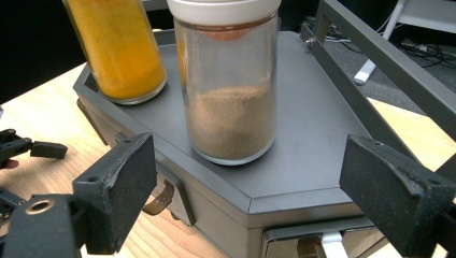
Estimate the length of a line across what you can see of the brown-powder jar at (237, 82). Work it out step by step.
Real size ≈ 5.2 cm
Edges: (182, 82), (274, 82)
Size in pixels = 274 - 182 = 92 px
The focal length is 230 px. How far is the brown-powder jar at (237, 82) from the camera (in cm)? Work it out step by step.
Distance from the camera = focal length · real size / size in pixels = 230 · 5.2 / 92 = 13.0 cm
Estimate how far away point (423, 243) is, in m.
0.064
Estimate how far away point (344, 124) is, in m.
0.180
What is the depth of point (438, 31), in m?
2.047
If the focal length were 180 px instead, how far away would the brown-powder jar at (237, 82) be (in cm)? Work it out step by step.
Distance from the camera = focal length · real size / size in pixels = 180 · 5.2 / 92 = 10.2 cm
